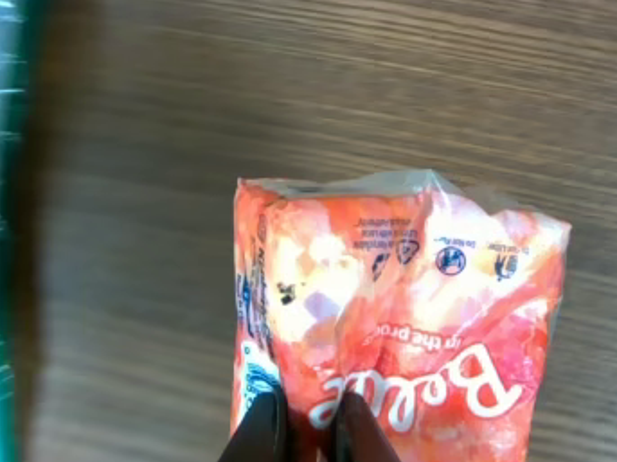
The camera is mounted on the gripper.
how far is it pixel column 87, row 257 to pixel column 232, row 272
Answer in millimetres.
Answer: 49mm
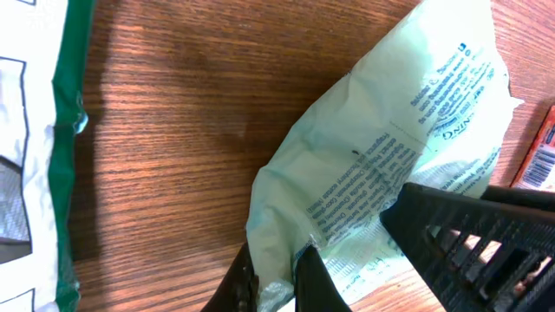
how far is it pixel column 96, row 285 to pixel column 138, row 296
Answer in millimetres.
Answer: 14mm
